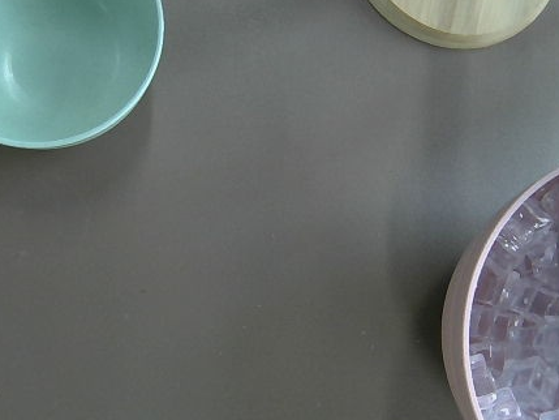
How far off is point 524,308 from whoever took this picture? No need to be exact. Tell me briefly. I'd estimate 36cm.
From where this photo was taken, how far away is point 55,84? No need to be exact. Tell me briefly. 36cm, roughly.
For this image, determine the depth of point 175,294. No need to be exact. Tell me briefly. Looks like 37cm.
Which object, point 216,111 or point 465,255, has more distance to the camera? Tell me briefly. It's point 216,111.
how far away is point 175,294 from point 55,84
No need to be exact. Tell me briefly. That's roughly 15cm.
What's the depth of point 292,385 in this frame? No need to be exact. Tell me briefly. The depth is 37cm.
Could you check if point 52,201 is closer to the camera than 90cm? Write 1 for yes and 0 for no. 1
